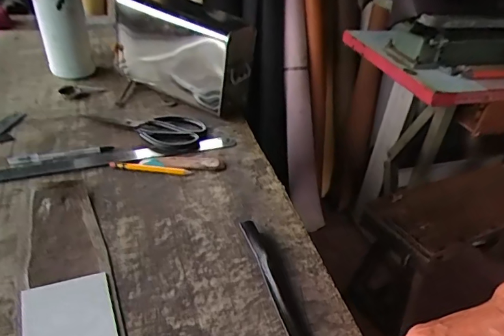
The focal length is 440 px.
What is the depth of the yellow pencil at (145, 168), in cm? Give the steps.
Edge pixels: (109, 165), (190, 172)
True span across the view ≈ 12.4 cm
Span in the image = √((190 - 109)² + (172 - 165)²) = 81 px
Distance = focal length × true span / span in the image = 440 × 12.4 / 81 = 67.4 cm
